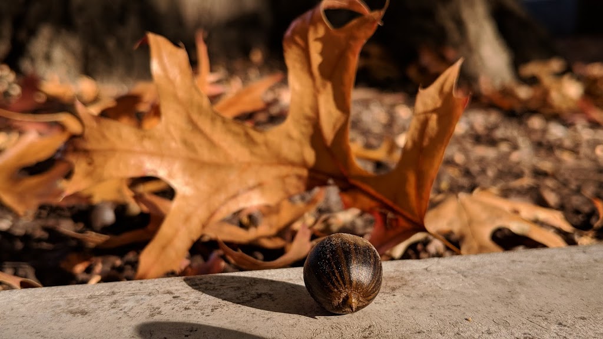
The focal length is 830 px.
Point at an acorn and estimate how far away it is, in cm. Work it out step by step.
Position in the image: (343, 273)
Edges: (337, 313), (348, 234)
Span in the image = √((348 − 337)² + (313 − 234)²) = 80 px
Actual span ≈ 1.5 cm
Distance = focal length × actual span / span in the image = 830 × 1.5 / 80 = 15.6 cm
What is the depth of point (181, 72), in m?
0.186
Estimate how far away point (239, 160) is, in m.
0.195
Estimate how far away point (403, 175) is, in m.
0.189
